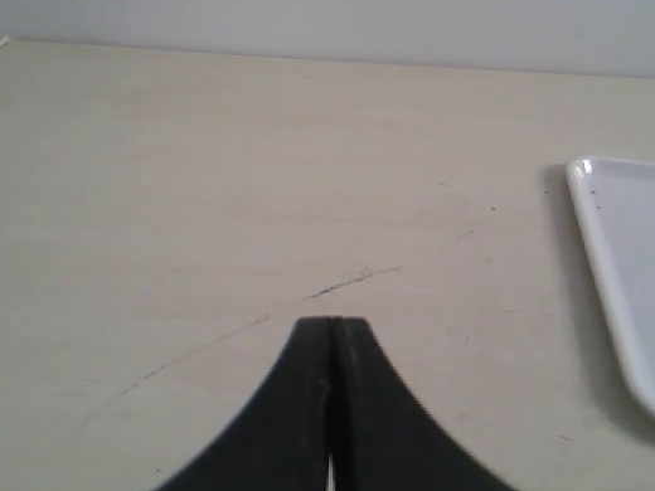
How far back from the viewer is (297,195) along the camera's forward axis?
45.8cm

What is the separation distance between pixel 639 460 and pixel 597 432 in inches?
0.81

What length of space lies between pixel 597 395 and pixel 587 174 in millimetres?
222

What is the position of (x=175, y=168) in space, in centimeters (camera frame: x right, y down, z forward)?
(-11.8, -6.0, 47.9)

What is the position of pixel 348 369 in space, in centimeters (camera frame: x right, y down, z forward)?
(0.3, 1.9, 9.6)

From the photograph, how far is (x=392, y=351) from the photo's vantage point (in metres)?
0.349

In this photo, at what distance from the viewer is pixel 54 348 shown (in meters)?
0.340

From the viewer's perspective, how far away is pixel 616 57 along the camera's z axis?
65.3 centimetres

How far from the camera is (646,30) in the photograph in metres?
0.632

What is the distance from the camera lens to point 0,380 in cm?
32.3

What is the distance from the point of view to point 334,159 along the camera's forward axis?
0.501 meters

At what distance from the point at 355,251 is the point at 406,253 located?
0.034 m

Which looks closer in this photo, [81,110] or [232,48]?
[81,110]

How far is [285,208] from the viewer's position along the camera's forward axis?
445mm

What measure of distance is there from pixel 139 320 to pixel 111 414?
0.061m

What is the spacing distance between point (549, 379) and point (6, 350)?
28.9 centimetres

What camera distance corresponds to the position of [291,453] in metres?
0.074

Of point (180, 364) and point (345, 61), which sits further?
point (345, 61)

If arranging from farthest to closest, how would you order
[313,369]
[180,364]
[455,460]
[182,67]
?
[182,67] > [180,364] > [313,369] > [455,460]

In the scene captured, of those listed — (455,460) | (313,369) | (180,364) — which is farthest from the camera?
(180,364)

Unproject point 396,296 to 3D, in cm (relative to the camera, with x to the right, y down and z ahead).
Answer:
(4.2, 3.1, 38.2)

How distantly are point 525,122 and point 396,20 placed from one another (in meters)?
0.179

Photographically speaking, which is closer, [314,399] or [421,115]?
[314,399]
